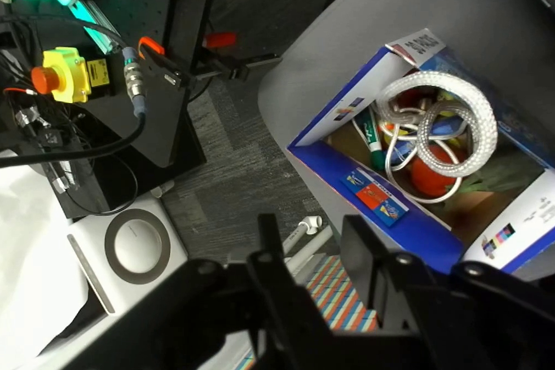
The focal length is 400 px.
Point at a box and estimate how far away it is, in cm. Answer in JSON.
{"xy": [517, 221], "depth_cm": 41.9}
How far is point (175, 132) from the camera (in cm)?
61.0
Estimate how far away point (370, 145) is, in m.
0.601
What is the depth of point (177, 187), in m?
1.840
